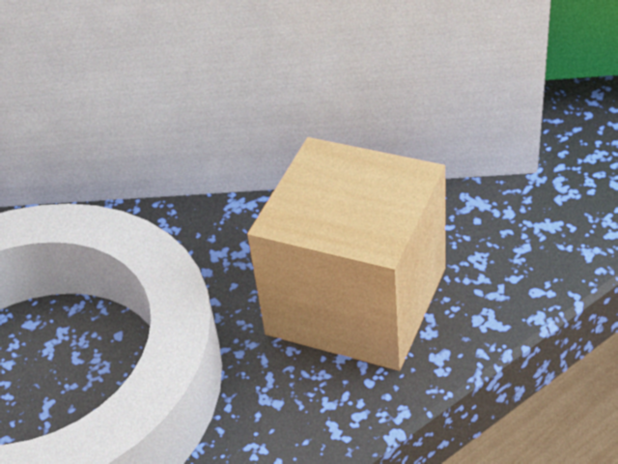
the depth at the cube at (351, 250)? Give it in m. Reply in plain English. Relative to the camera, the cube at (351, 250) sits at a depth of 0.311 m.
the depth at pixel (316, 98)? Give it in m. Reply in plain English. Relative to the camera, pixel (316, 98) sits at a depth of 0.369 m.
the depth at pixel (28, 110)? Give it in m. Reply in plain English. Relative to the camera, pixel (28, 110) sits at a depth of 0.372 m.
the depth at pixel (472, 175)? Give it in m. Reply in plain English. Relative to the camera, pixel (472, 175) sits at a depth of 0.393 m.
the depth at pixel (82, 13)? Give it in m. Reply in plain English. Relative to the camera, pixel (82, 13) sits at a depth of 0.346 m.
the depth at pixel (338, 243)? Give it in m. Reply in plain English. Relative to the camera, pixel (338, 243) sits at a depth of 0.313 m.
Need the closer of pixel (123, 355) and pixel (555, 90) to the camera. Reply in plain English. Checking pixel (123, 355) against pixel (555, 90), the one with less depth is pixel (123, 355).
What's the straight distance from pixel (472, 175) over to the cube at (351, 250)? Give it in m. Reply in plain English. A straight line from pixel (472, 175) to the cube at (351, 250) would be 0.097 m long.
